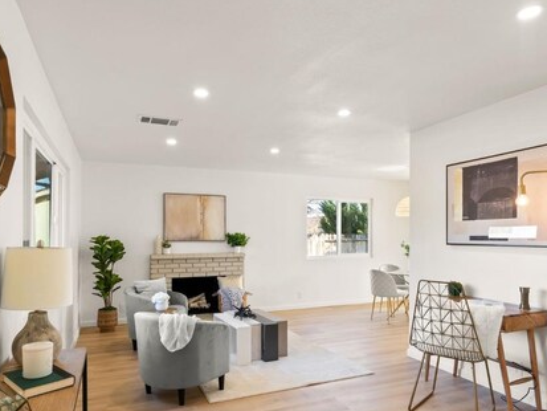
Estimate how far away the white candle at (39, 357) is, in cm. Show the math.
Edge pixels: (37, 341), (37, 379)
Physical size: about 14.1 cm
Size in pixels = 379 - 341 = 38 px
Focal length: about 410 px
Distance = focal length * physical size / size in pixels = 410 * 14.1 / 38 = 152.1 cm
